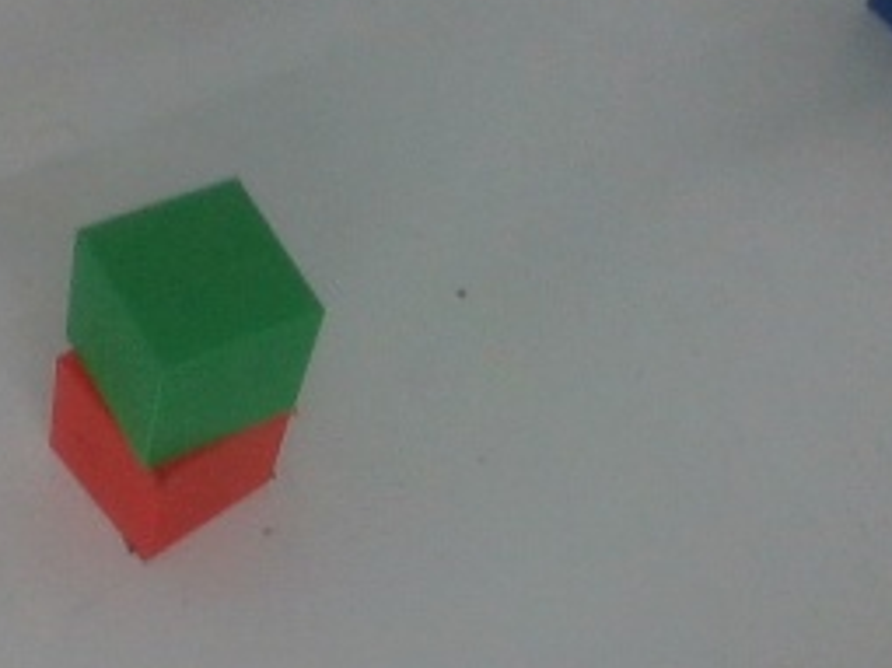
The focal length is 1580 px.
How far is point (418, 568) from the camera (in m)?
0.507
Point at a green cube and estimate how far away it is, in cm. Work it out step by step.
Position in the image: (197, 313)
Opposite edges: (146, 206), (239, 429)
Apparent span = sqrt((239 - 146)^2 + (429 - 206)^2) = 242 px
Real span: about 6.9 cm
Distance from the camera = focal length * real span / apparent span = 1580 * 6.9 / 242 = 45.0 cm
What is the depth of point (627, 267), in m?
0.599
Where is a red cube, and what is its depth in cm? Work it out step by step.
Position in the image: (166, 501)
Opposite edges: (51, 438), (245, 495)
Apparent span = sqrt((245 - 51)^2 + (495 - 438)^2) = 202 px
Real span: about 6.3 cm
Distance from the camera = focal length * real span / apparent span = 1580 * 6.3 / 202 = 49.3 cm
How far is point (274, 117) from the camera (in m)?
0.610
